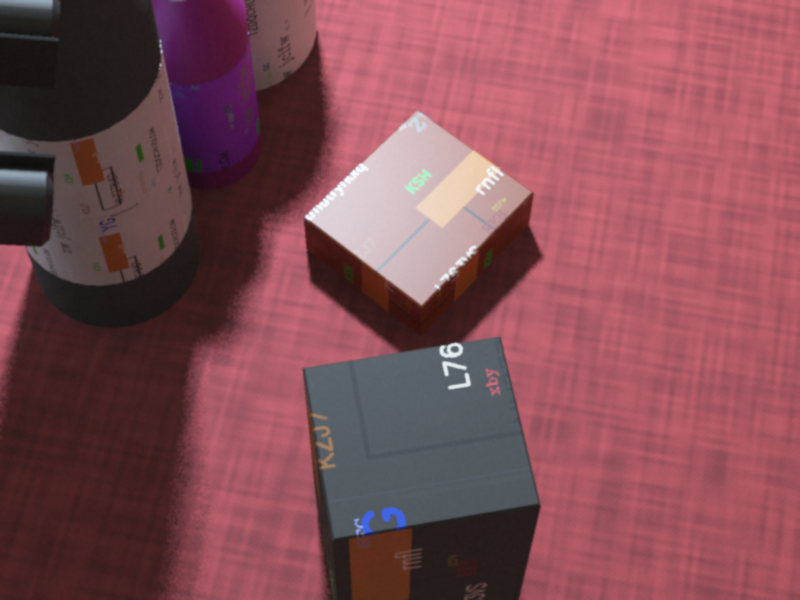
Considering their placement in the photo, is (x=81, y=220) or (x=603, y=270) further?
(x=603, y=270)

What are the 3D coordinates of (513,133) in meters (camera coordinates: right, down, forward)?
(0.055, -0.080, 0.783)

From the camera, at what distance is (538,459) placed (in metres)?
0.70

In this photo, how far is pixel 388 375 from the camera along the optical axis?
58.0 cm

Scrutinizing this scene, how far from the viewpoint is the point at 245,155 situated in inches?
29.81

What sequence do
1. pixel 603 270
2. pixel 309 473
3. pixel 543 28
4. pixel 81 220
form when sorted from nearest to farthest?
pixel 81 220, pixel 309 473, pixel 603 270, pixel 543 28

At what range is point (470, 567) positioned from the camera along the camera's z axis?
1.975 ft

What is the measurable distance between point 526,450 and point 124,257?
0.684ft

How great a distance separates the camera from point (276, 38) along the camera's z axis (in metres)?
0.76

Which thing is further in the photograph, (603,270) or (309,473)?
(603,270)

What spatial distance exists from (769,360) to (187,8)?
29.9 cm

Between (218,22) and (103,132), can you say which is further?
(218,22)

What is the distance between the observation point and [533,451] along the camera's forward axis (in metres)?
0.70

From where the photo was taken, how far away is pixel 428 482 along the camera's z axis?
1.839 ft

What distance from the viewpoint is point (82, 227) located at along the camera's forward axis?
654 millimetres

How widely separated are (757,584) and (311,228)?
24.8 cm

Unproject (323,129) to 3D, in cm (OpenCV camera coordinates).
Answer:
(-3.7, -8.2, 78.4)

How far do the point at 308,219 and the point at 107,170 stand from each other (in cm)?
12.6

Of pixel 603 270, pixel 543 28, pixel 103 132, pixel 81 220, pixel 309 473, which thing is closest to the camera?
pixel 103 132

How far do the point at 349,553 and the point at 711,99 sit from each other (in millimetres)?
341

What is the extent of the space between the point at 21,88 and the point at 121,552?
21.3 cm

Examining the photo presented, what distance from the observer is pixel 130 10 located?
574 mm

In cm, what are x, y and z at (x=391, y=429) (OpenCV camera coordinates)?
(-0.3, 4.6, 57.0)
